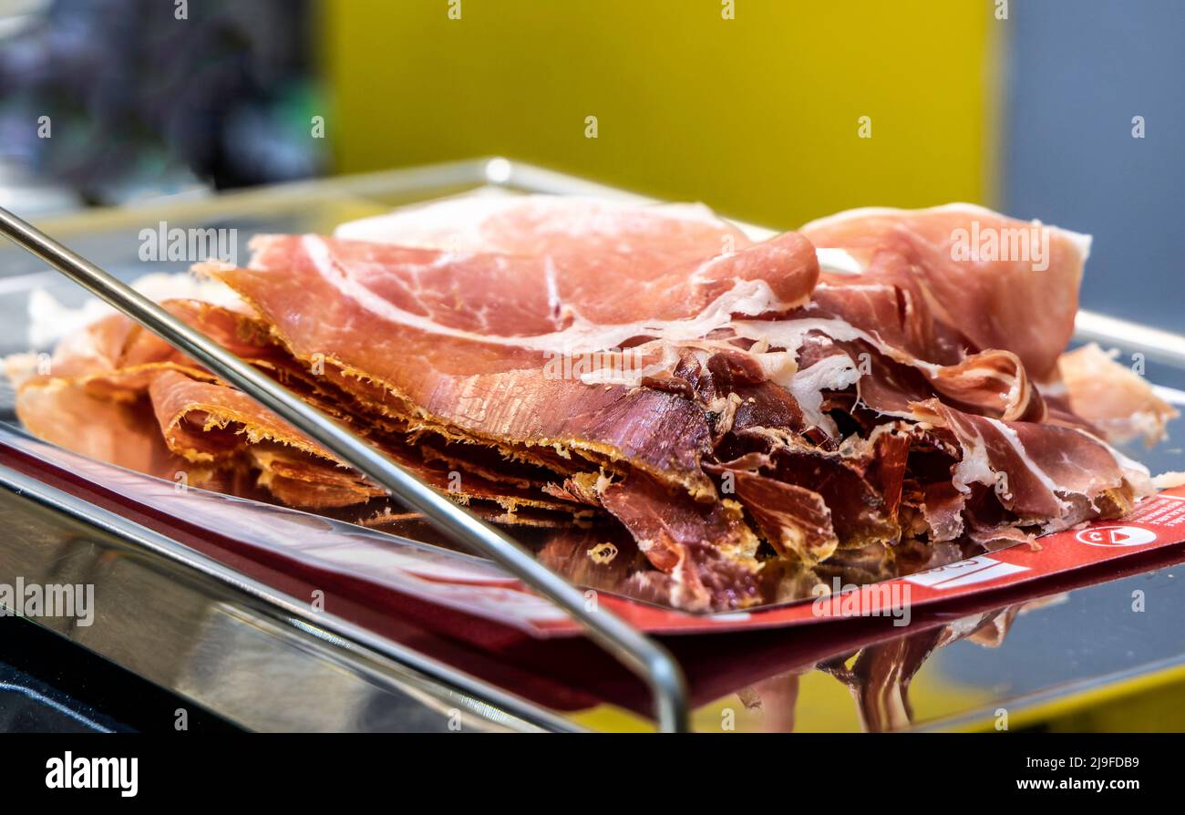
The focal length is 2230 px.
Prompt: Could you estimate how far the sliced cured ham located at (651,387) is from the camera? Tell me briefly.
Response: Estimated at 44.4 cm.

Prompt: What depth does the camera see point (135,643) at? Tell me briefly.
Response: Looks like 40.9 cm.

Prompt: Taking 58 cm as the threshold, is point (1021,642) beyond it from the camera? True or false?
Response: false

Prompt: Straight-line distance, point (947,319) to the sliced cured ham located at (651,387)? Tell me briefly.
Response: roughly 9.1 cm

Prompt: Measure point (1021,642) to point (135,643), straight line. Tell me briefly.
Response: 16.1 cm

